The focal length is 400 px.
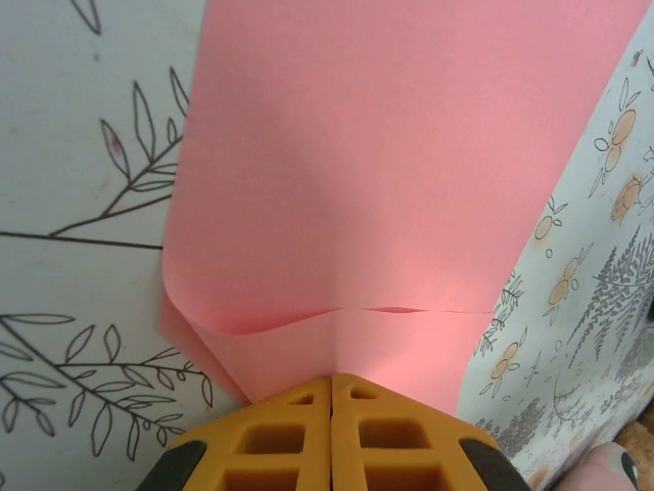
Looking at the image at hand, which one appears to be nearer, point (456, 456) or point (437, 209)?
point (456, 456)

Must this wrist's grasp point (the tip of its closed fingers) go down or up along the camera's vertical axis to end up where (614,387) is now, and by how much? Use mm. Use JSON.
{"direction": "down", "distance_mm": 70}

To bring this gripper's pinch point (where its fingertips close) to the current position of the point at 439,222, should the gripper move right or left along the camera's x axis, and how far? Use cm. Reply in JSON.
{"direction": "right", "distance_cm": 2.5}

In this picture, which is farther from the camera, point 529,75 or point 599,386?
point 599,386

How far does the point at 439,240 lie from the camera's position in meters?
0.094

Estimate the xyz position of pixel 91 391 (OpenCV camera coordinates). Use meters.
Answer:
(-0.035, 0.022, 0.060)

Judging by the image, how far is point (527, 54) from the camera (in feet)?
0.280

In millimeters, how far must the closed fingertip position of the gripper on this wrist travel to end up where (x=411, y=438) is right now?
26

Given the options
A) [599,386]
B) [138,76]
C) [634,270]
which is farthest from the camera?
[599,386]

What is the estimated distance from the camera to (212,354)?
71 mm

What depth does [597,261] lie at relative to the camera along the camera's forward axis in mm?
163

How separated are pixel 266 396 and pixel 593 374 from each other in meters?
0.242

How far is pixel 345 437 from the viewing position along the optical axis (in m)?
0.064

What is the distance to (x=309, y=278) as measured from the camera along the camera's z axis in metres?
0.076

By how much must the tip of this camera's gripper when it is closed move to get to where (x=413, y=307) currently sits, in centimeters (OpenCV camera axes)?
(2.0, -2.0, 0.5)

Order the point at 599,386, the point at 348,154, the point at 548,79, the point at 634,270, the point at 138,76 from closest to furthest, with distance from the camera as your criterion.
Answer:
the point at 138,76 → the point at 348,154 → the point at 548,79 → the point at 634,270 → the point at 599,386

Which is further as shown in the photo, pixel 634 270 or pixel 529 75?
pixel 634 270

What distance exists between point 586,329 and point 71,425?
21.4cm

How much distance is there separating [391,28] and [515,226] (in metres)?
0.071

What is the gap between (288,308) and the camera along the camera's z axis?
0.248ft

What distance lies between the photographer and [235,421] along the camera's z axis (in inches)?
2.77

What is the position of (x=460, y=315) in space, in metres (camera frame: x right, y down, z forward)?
(0.039, 0.020, 0.114)

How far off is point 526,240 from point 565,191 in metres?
0.020

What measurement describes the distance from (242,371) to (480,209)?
6.7cm

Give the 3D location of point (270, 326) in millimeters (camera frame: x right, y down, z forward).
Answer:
(-10, 15, 75)

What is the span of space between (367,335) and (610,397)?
1.031ft

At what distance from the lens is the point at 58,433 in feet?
0.198
